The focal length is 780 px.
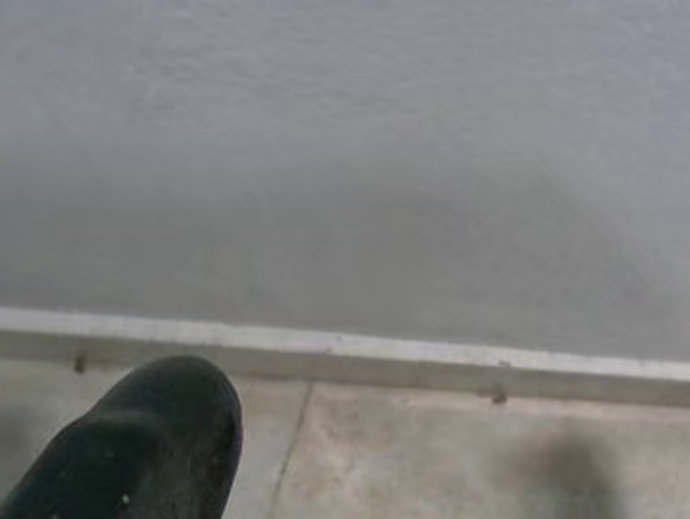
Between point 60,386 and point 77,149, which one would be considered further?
point 60,386

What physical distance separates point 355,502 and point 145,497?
655mm

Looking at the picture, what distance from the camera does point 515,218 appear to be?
45.1 cm

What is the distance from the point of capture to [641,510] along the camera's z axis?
68.4cm

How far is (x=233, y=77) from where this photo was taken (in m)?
0.362

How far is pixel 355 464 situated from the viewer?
706mm

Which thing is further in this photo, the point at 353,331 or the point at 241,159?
the point at 353,331

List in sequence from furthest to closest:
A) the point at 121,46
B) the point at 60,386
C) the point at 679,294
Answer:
the point at 60,386 > the point at 679,294 > the point at 121,46

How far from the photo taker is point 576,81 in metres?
0.337

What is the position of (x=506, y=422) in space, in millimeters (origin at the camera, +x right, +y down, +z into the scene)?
(156, 157, 719)

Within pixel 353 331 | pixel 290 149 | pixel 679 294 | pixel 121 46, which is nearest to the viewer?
pixel 121 46

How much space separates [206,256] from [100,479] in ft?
1.575

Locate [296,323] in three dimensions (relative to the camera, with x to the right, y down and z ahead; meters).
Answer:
(-0.038, 0.054, 0.644)

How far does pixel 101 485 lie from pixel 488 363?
2.033 feet

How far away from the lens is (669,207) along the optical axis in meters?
0.420

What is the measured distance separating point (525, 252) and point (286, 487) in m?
0.345

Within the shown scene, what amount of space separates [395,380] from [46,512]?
663mm

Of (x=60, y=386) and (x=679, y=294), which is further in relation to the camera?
(x=60, y=386)

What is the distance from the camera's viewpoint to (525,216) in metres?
0.448

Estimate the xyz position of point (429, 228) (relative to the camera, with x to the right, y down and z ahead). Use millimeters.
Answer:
(53, -18, 471)

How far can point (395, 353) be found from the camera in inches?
26.26

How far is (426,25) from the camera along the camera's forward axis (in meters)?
0.318

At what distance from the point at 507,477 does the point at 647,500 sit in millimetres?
135
